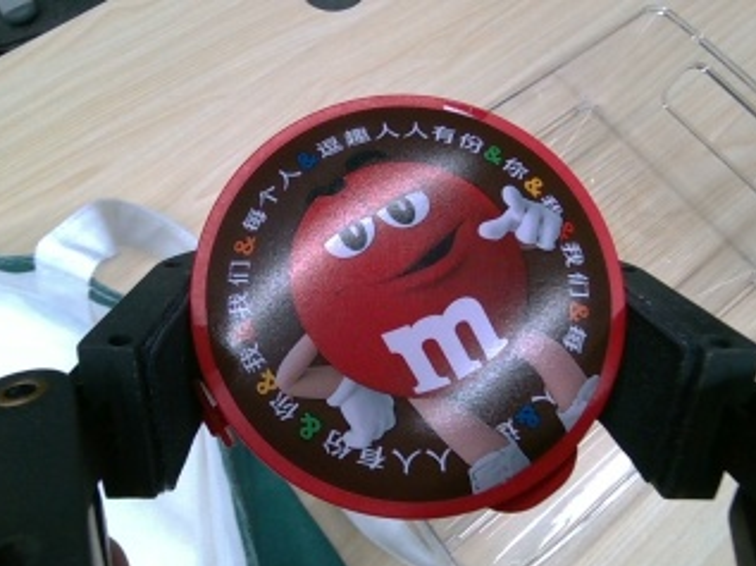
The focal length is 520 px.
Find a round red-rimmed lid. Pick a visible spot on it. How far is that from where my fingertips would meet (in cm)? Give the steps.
Where the fingertips would meet: at (406, 296), depth ~ 11.2 cm
Round red-rimmed lid: at (406, 283), depth ~ 8.4 cm
Forward = object depth - fingertip depth = 8.4 - 11.2 = -2.8 cm
Right of the fingertips ~ -0.2 cm
Down from the fingertips ~ -0.3 cm
Straight-line distance = sqrt(forward**2 + right**2 + down**2) = sqrt((-2.8)**2 + (-0.2)**2 + (-0.3)**2) = 2.8 cm
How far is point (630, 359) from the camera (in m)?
0.09
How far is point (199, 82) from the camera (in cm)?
33.6
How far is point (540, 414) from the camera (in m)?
0.08
